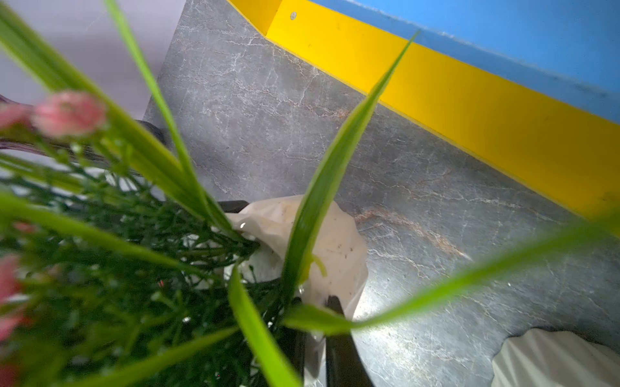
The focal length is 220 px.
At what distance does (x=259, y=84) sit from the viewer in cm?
31.5

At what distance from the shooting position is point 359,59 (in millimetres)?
237

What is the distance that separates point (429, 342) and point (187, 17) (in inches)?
23.14

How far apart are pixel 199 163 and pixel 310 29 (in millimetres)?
258

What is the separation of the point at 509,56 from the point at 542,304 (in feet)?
0.635

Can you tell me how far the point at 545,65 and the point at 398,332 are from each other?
22.2 centimetres

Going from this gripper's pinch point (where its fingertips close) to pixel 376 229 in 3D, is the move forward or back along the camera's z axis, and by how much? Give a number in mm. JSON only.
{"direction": "forward", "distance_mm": 133}

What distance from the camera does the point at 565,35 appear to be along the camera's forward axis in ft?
0.215

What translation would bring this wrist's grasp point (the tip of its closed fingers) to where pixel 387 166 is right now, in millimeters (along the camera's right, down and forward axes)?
(78, -71, 131)

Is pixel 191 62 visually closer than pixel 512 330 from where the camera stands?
No

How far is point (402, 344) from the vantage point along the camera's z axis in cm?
21.2

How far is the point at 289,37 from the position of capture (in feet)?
0.923

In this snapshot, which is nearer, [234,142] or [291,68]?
[291,68]

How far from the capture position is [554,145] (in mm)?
162

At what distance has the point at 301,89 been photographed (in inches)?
11.05

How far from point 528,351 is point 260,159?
1.045 ft

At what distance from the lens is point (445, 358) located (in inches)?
7.67

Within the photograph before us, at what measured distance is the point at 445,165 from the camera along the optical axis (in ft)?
0.663

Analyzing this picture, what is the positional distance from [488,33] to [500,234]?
0.168 m

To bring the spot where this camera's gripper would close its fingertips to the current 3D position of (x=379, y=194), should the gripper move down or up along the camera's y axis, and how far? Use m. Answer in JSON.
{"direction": "up", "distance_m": 0.044}

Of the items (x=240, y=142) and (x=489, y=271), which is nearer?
(x=489, y=271)

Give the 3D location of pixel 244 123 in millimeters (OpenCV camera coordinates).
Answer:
(-100, -91, 325)

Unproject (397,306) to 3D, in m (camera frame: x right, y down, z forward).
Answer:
(0.085, 0.109, 0.214)

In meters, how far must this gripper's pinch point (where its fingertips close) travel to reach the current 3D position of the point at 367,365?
0.188

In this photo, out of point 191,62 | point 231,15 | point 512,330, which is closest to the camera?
point 512,330

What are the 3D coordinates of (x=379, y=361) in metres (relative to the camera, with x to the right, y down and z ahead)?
(0.069, 0.164, 0.220)

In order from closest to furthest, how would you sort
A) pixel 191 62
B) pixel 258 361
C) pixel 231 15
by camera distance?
pixel 258 361, pixel 231 15, pixel 191 62
